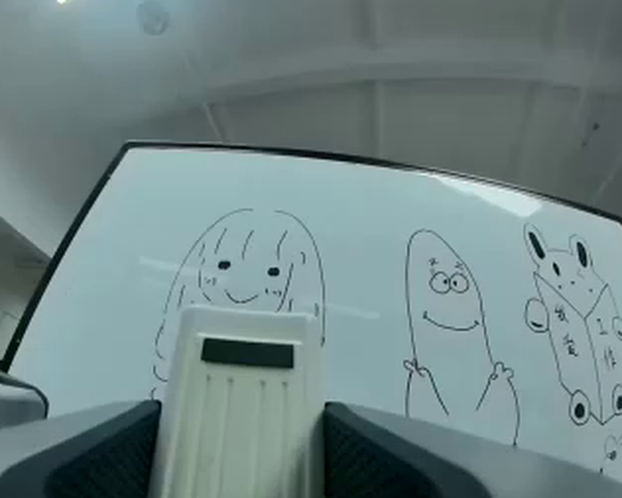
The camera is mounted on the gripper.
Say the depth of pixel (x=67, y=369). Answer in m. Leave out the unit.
0.285
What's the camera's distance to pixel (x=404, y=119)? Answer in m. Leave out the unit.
1.674
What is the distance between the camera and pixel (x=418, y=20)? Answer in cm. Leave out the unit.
132.6
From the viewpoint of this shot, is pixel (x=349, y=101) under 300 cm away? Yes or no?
Yes
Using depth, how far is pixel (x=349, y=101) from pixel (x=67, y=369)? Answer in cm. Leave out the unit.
182.3
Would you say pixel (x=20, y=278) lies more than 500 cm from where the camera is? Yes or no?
No
